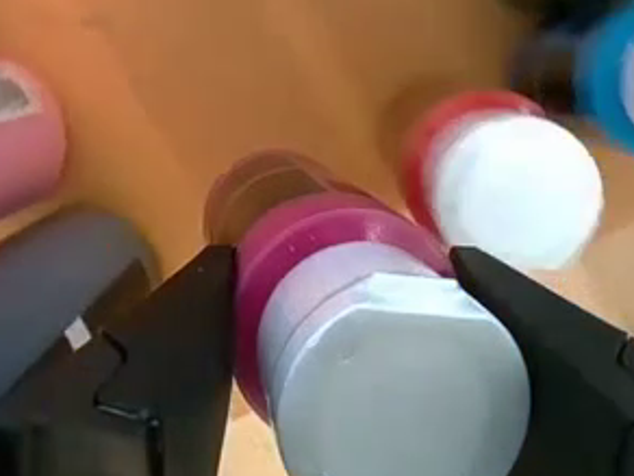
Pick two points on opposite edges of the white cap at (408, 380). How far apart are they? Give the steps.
Actual size ≈ 2.7 cm
Edge pixels: (273, 415), (519, 353)
Size in pixels = √((519 − 273)² + (415 − 353)²) = 254 px
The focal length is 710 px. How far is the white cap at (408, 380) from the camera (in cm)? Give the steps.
Distance = focal length × actual size / size in pixels = 710 × 2.7 / 254 = 7.5 cm
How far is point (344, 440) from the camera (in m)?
0.07
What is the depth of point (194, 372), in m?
0.07
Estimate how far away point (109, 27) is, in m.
0.22
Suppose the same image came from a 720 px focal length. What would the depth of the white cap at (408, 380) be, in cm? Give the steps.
Distance = focal length × actual size / size in pixels = 720 × 2.7 / 254 = 7.7 cm
